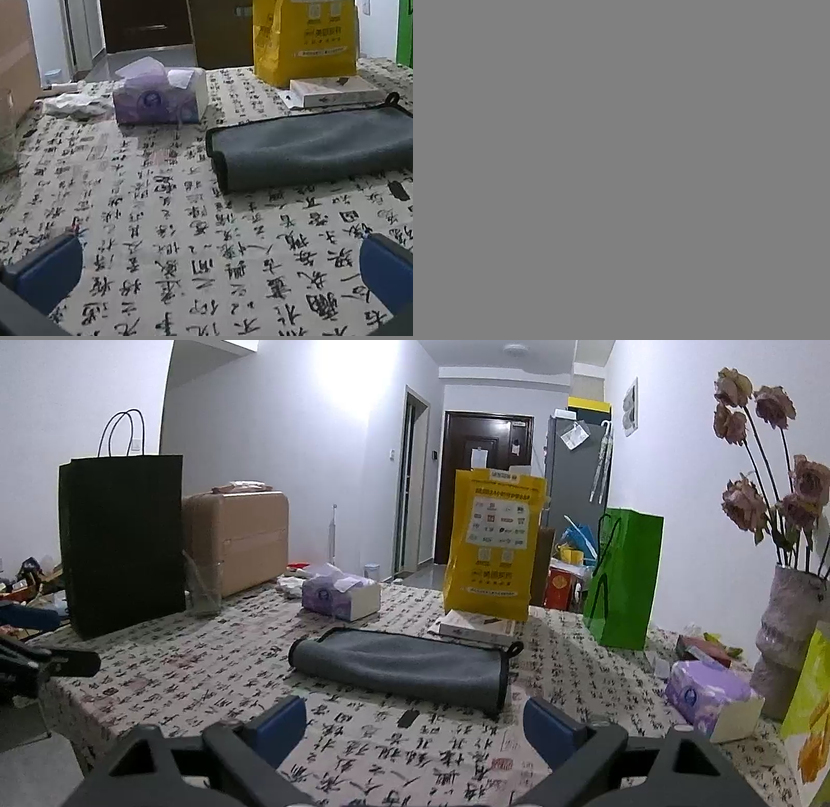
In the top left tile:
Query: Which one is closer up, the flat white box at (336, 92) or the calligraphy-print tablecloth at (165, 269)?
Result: Pretty sure it's the calligraphy-print tablecloth.
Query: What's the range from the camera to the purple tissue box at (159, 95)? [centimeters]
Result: About 66.6cm from the camera.
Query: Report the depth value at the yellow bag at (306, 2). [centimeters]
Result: Roughly 72.5cm from the viewpoint.
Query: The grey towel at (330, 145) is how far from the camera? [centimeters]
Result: It's 52.6cm away.
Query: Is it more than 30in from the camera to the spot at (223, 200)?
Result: no
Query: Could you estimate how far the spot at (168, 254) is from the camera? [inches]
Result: Maybe 15.6in.
